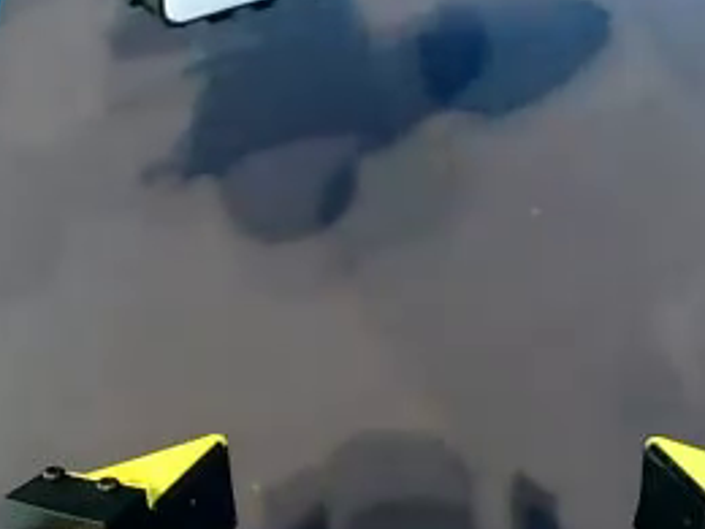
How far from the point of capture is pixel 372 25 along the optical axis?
36.8cm

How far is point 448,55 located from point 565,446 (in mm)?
247

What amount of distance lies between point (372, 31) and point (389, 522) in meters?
0.299

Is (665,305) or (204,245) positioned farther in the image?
(204,245)

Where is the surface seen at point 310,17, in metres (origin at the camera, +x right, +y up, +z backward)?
(-0.033, 0.172, -0.376)

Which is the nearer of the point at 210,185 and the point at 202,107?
the point at 210,185

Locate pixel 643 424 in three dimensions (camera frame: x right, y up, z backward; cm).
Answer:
(13.3, -7.7, -23.5)

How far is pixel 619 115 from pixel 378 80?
153 millimetres

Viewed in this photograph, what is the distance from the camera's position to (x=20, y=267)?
0.302 meters

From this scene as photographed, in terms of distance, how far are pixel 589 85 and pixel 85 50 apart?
367mm

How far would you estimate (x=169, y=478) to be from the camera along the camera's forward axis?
0.311 feet

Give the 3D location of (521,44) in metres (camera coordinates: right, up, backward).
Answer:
(0.110, 0.147, -0.350)

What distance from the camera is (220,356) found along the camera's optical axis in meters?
0.270

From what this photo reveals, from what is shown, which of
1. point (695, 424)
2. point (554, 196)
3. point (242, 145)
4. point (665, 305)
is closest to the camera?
point (695, 424)

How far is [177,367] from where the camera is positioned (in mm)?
269

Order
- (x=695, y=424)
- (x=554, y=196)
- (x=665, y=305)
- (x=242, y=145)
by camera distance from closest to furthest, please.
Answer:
(x=695, y=424) → (x=665, y=305) → (x=554, y=196) → (x=242, y=145)

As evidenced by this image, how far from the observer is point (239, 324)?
0.907 ft

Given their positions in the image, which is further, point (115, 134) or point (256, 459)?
point (115, 134)

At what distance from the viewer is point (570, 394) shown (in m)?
0.246

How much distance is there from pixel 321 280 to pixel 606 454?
0.522 ft

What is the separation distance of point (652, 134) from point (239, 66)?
0.268m

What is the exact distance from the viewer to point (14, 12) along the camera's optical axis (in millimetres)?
427

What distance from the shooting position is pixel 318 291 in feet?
0.922
